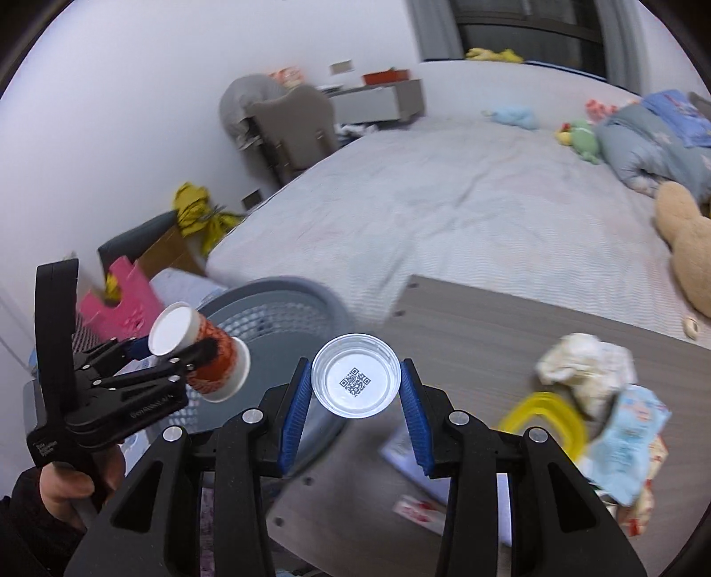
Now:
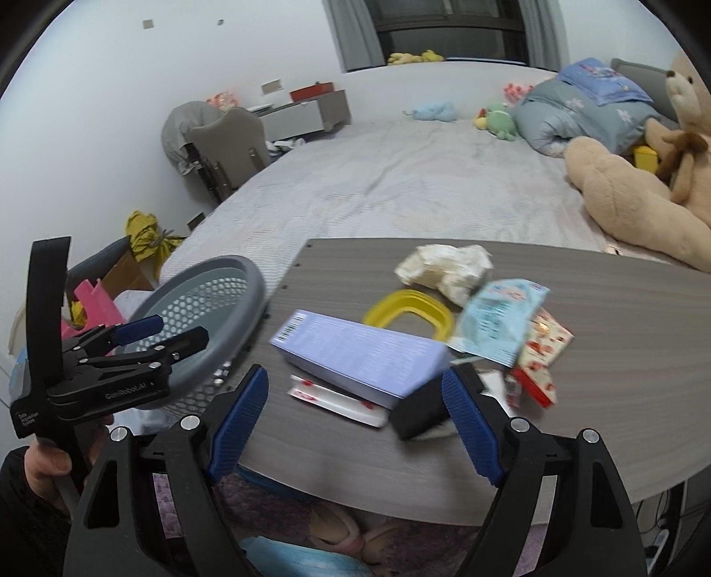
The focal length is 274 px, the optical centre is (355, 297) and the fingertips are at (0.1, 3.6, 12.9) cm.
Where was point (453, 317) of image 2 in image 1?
[582, 430]
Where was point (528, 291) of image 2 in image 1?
[654, 413]
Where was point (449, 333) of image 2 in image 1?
[578, 451]
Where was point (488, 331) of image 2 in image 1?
[618, 463]
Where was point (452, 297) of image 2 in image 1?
[588, 408]
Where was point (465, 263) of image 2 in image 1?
[608, 368]
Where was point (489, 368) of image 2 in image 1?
[608, 502]
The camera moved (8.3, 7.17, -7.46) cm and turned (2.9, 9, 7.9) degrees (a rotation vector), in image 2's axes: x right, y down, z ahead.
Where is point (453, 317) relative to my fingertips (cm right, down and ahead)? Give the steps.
Match in image 1: (582, 430)
Lens distortion: too large to triangulate
Estimated depth ≈ 23.1 cm
Right of the camera ≈ 8.6 cm
Down from the camera ≈ 1.8 cm
From the fingertips = (right, down, depth) - fingertips = (8.6, 1.8, 23.1) - (0.1, 3.6, 12.9) = (8.5, -1.8, 10.2) cm
Between the fingers? no
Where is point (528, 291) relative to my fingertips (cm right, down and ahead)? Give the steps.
Match in image 1: (654, 413)
Lens distortion: too large to triangulate
Estimated depth ≈ 20.5 cm
Right of the camera ≈ 15.1 cm
Down from the camera ≈ -0.5 cm
From the fingertips = (right, down, depth) - fingertips = (15.1, -0.5, 20.5) - (0.1, 3.6, 12.9) = (15.0, -4.1, 7.6) cm
Between the fingers? no
